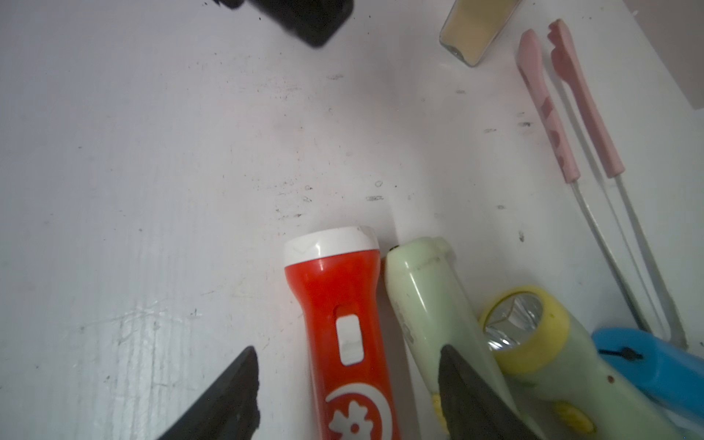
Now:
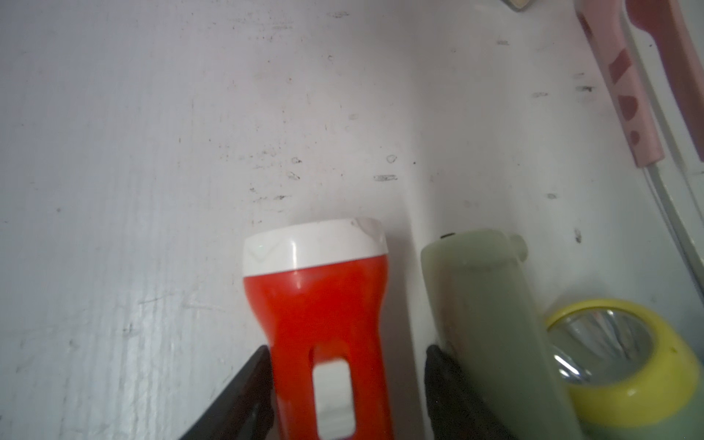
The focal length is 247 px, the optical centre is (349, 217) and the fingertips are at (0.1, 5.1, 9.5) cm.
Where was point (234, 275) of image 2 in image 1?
[267, 272]
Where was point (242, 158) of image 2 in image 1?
[269, 188]
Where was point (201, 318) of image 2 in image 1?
[245, 304]
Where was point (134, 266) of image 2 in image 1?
[194, 268]
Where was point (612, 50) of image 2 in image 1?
[541, 97]
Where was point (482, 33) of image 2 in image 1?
[444, 85]
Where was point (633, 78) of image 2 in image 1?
[554, 118]
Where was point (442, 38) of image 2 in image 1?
[414, 91]
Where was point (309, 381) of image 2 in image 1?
[334, 329]
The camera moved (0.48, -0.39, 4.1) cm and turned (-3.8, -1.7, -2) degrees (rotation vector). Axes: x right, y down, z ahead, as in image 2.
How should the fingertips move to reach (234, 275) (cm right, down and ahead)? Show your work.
Match in image 1: (267, 272)
Lens distortion: small
Without the rotation = (267, 272) rotated by (3.8, 1.7, 2) degrees = (274, 252)
Disparity in x = 274 - 234 = 40 px
Pixels from centre = 274 - 349 = -75 px
Depth = (focal length × move right - pixels from centre × move ahead) / disparity = (247 × 0.48 - (-75) × 4.1) / 40 = (118.56 - (-307.5)) / 40 = 426.06 / 40 = 10.7 cm
Right of the camera ≈ -5.0 cm
Down from the camera ≈ 2.3 cm
From the fingertips = (right, down, depth) - fingertips = (-5.0, 2.3, 10.7) - (0.1, 5.1, 9.5) = (-5.1, -2.8, 1.2) cm
Is that point where the fingertips would close? no
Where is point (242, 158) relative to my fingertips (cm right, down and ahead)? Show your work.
Match in image 1: (269, 188)
Lens distortion: small
Without the rotation = (269, 188) rotated by (3.8, 1.7, 2) degrees = (278, 169)
Disparity in x = 278 - 242 = 36 px
Pixels from centre = 278 - 349 = -71 px
Depth = (focal length × move right - pixels from centre × move ahead) / disparity = (247 × 0.48 - (-71) × 4.1) / 36 = (118.56 - (-291.1)) / 36 = 409.66 / 36 = 11.4 cm
Right of the camera ≈ -4.9 cm
Down from the camera ≈ -2.5 cm
From the fingertips = (right, down, depth) - fingertips = (-4.9, -2.5, 11.4) - (0.1, 5.1, 9.5) = (-5.0, -7.6, 1.9) cm
Is that point where the fingertips would close? no
